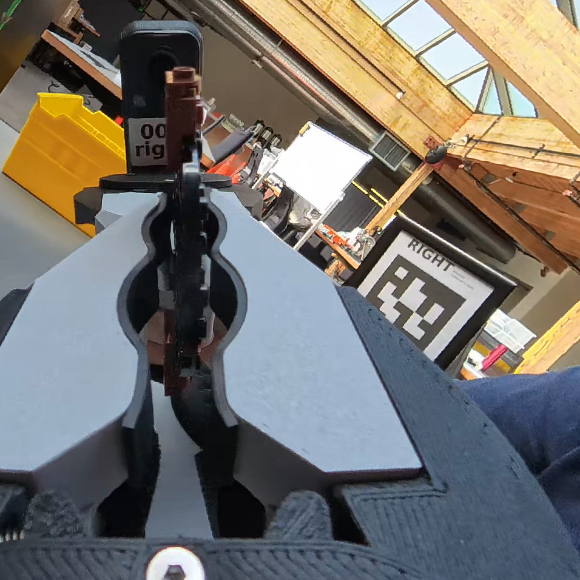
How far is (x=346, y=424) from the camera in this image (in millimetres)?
75

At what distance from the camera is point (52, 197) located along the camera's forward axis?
520mm

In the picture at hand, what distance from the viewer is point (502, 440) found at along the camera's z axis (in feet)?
0.258

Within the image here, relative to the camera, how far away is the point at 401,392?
0.082 metres

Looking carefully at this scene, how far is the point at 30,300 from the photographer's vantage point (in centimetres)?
8.5

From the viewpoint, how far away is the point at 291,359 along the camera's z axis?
0.274 ft

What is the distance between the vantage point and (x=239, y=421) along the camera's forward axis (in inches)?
2.86

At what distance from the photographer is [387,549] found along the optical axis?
0.206 ft

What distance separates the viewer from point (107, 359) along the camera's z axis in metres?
0.077
